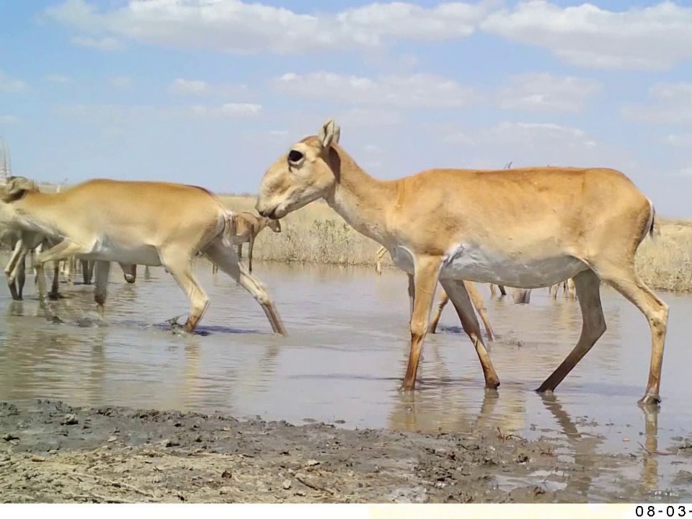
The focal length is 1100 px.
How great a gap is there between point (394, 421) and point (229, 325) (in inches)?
290

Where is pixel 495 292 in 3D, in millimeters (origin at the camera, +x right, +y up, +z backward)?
(3443, -755, -25342)

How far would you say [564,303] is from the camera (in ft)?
75.2

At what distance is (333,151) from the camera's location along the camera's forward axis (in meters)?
10.7

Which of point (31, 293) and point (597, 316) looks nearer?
point (597, 316)

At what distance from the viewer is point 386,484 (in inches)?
257

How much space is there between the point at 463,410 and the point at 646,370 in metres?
4.06

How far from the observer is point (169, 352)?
12276mm

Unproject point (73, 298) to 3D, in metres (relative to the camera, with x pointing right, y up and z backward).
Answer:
(-4.57, -0.65, -18.58)

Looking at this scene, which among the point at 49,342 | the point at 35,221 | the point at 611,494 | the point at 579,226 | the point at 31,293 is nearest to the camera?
the point at 611,494

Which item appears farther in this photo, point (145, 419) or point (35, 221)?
point (35, 221)

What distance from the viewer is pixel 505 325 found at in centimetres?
1758

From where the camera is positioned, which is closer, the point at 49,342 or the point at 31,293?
the point at 49,342

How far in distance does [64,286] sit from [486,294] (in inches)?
384

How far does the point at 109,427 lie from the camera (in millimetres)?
7581

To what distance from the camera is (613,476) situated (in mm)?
7076

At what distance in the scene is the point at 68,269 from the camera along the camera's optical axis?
2251cm

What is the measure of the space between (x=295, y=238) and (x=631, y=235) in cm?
2384

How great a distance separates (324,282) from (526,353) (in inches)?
444

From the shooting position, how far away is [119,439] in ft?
23.7

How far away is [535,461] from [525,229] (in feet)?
10.8

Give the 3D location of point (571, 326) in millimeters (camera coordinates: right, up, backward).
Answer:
(3619, -1071, -17665)

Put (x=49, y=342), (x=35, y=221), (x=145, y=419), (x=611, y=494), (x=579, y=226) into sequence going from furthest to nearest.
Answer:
(x=35, y=221) > (x=49, y=342) > (x=579, y=226) > (x=145, y=419) > (x=611, y=494)
